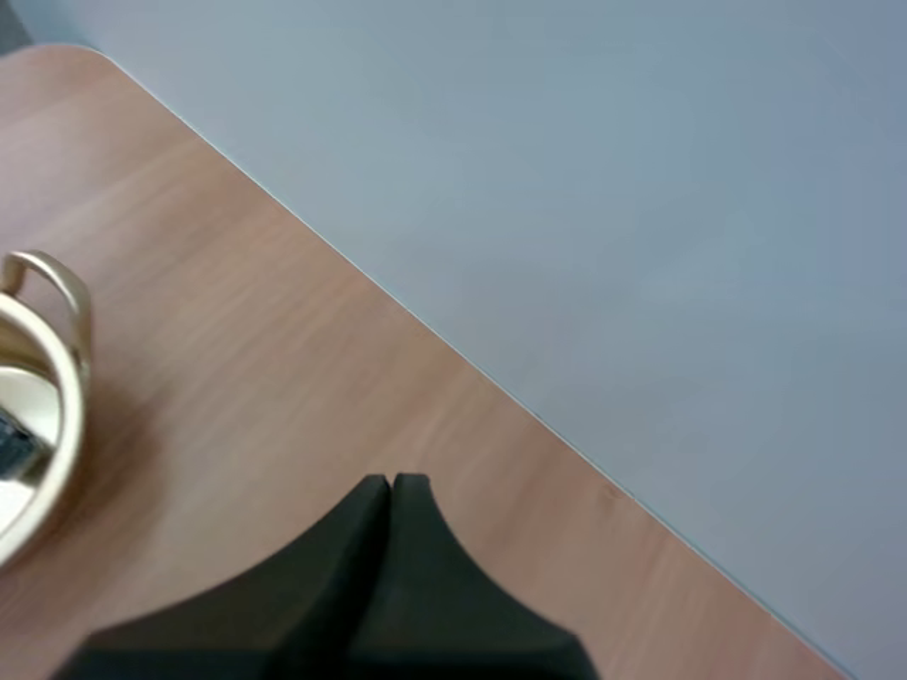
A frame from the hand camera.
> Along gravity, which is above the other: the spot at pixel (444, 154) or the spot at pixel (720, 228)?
the spot at pixel (720, 228)
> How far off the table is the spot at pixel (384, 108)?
0.175m
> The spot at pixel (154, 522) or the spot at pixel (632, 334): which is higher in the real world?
the spot at pixel (632, 334)
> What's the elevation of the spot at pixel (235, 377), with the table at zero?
0.000m
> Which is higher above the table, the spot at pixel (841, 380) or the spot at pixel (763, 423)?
the spot at pixel (841, 380)
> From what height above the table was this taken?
0.362m
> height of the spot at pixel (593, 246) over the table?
0.184m
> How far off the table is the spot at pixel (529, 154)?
0.206m
